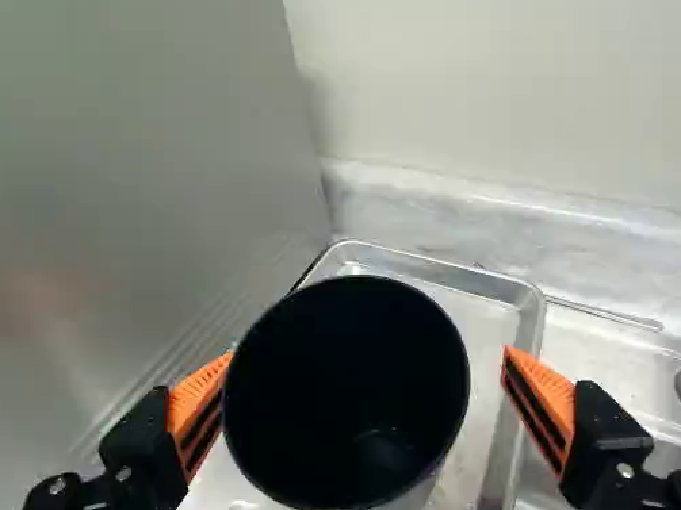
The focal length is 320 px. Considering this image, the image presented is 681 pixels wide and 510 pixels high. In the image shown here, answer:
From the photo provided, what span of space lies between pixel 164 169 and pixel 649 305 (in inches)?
16.28

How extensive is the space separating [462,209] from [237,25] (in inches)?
9.27

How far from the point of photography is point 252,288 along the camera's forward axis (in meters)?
0.283

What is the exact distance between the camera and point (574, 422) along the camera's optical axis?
10.0cm

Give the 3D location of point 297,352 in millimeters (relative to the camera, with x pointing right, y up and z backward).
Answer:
(-21, -47, -154)

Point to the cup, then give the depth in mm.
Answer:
(347, 391), 186 mm

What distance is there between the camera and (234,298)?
267 mm

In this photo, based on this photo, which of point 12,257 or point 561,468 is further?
point 12,257

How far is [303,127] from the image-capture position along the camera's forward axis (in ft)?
0.968

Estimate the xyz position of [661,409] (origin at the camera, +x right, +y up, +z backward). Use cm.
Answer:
(25.7, -12.3, -22.3)

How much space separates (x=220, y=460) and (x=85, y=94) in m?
0.251

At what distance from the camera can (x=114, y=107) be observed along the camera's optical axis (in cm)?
16.9

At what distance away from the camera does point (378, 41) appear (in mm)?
298

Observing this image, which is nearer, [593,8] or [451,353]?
[451,353]

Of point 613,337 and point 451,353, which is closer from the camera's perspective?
point 451,353

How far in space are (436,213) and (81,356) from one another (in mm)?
306

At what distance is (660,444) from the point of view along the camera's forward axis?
0.212 m

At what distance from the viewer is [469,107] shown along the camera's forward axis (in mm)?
291
